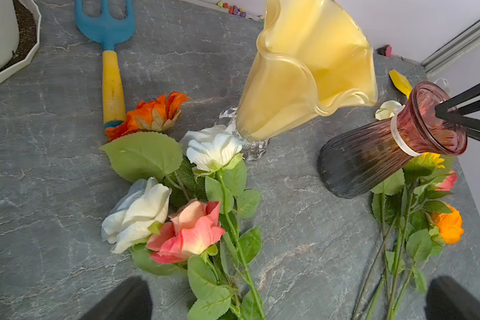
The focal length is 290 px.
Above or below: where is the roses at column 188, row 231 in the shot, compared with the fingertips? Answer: above
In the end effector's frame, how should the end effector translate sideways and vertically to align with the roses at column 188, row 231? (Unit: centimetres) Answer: left 10 / down 15
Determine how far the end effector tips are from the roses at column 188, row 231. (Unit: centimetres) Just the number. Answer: 25
